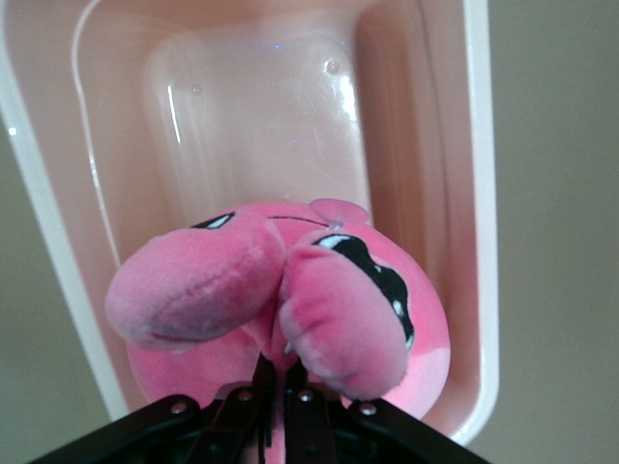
**How far apart are the spot at (215, 323) and the spot at (73, 158) in real space, point to point?
A. 6 inches B. 1 inch C. 3 inches D. 2 inches**
A

**How far apart are the spot at (0, 343) and the spot at (62, 251) in real space, point to point?
A. 4 inches B. 9 inches**
B

**How far apart are the spot at (599, 36) and the spot at (448, 439) in real space, point to point?
A. 6 inches B. 14 inches**
B

